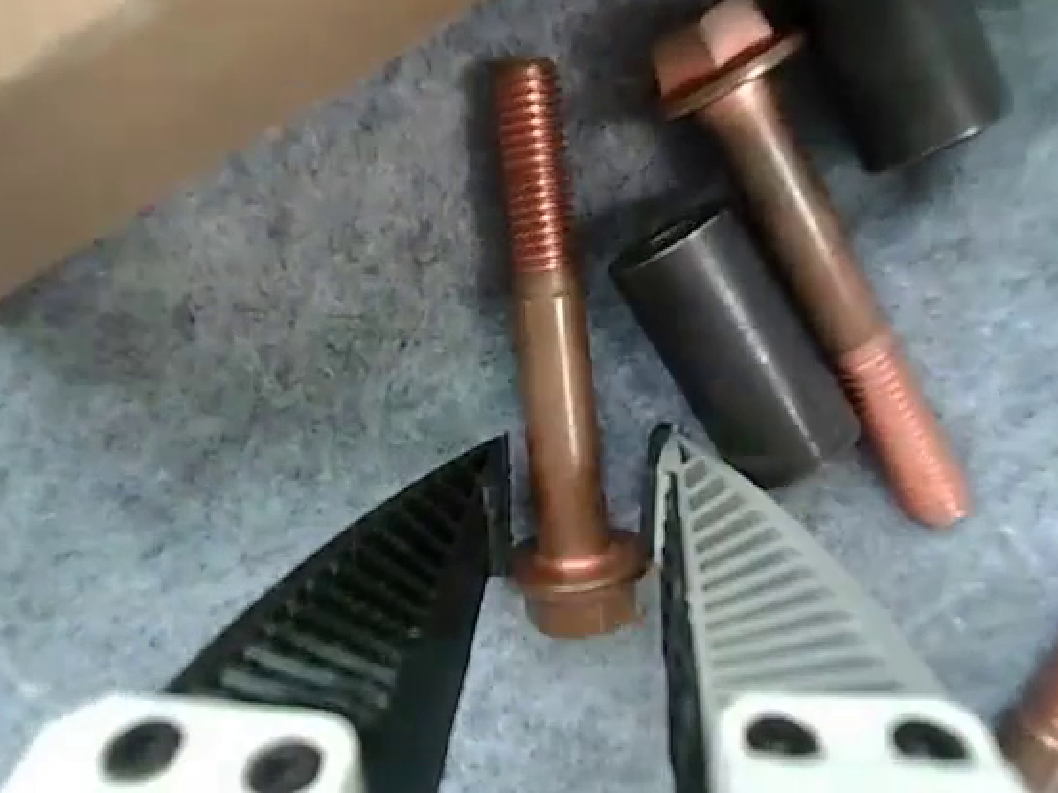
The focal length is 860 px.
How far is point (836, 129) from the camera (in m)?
0.106
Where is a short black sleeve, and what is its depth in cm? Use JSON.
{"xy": [733, 343], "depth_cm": 10.0}
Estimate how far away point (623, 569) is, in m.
0.105
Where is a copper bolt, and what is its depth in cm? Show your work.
Pixel: (558, 355)
Edges: (492, 90), (590, 635)
Span in pixels = sqrt((590 - 492)^2 + (635 - 90)^2) = 554 px
Physical span ≈ 6.8 cm
Distance from the camera = focal length * physical span / span in pixels = 860 * 6.8 / 554 = 10.6 cm
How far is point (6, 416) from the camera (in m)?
0.122
